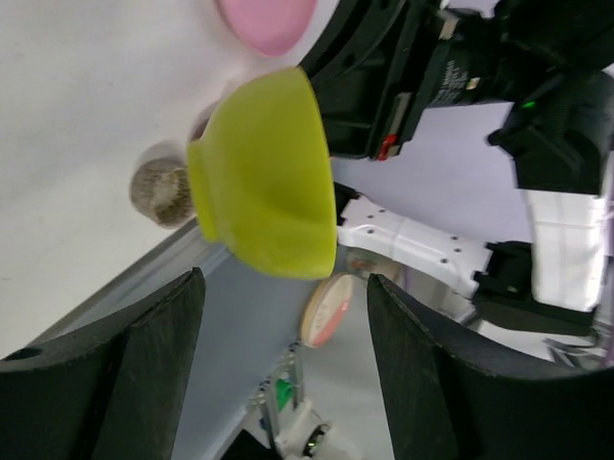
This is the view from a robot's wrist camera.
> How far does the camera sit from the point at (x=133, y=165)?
0.414m
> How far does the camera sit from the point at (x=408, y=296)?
0.114m
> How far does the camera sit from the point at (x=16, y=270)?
0.348m
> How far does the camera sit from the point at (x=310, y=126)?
0.160m
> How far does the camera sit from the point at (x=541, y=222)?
0.347m
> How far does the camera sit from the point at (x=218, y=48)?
0.459m
